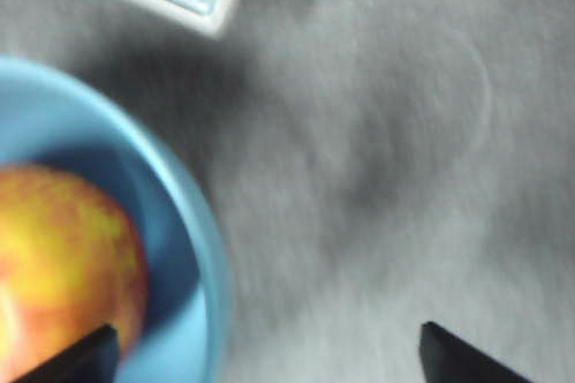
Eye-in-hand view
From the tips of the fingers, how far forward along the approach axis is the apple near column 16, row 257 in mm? 6
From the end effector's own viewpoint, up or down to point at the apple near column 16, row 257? up
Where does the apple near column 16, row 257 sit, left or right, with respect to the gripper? left
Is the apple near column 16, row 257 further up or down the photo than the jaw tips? up
